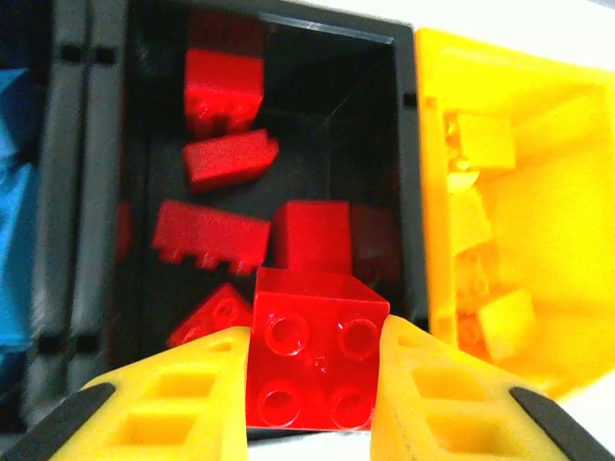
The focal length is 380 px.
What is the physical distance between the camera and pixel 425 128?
150mm

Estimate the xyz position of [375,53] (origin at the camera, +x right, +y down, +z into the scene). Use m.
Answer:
(0.029, -0.074, 0.158)

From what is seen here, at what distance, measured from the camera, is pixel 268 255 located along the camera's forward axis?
191mm

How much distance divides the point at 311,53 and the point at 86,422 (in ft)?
0.49

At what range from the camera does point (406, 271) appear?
0.14 meters

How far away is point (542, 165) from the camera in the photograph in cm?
21.9

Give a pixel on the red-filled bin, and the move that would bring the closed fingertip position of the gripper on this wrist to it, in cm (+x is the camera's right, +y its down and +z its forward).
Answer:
[407,173], offset (3.8, -5.1, 5.0)

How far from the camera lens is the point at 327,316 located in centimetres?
8.1

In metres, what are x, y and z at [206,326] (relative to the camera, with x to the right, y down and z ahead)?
(-0.040, 0.039, 0.150)

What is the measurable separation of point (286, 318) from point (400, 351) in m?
0.02

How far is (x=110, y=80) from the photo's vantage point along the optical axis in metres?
0.12

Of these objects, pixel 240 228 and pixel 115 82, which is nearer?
pixel 115 82

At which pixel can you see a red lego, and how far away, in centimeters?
(315, 351), 8.1 centimeters

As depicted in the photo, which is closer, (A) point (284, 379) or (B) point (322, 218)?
(A) point (284, 379)

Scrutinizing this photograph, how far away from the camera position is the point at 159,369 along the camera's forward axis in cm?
6.9

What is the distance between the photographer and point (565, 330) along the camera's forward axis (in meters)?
0.20

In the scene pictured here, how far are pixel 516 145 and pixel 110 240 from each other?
0.767 feet

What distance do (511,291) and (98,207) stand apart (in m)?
0.21

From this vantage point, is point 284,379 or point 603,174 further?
point 603,174
